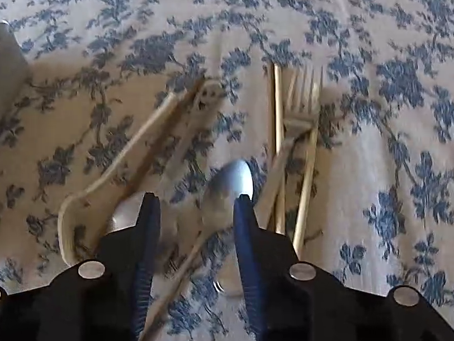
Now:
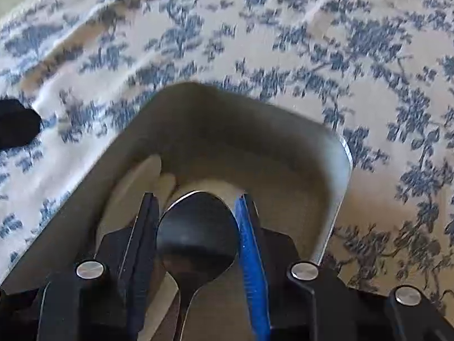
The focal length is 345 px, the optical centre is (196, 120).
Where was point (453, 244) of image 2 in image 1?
[122, 71]
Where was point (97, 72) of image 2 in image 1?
out of view
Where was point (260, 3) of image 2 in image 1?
out of view
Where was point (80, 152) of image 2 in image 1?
out of view
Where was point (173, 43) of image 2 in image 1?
out of view
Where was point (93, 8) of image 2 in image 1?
out of view
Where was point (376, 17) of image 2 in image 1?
out of view
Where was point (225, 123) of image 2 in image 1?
out of view
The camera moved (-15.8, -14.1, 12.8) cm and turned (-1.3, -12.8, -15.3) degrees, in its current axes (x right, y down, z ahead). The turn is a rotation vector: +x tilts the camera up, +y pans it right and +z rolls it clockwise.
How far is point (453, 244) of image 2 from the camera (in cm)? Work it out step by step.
In image 1: (122, 71)
Lens distortion: too large to triangulate
Estimated depth ≈ 17.5 cm
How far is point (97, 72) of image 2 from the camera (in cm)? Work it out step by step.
In image 1: out of view, so can't triangulate
Estimated depth ≈ 31.1 cm
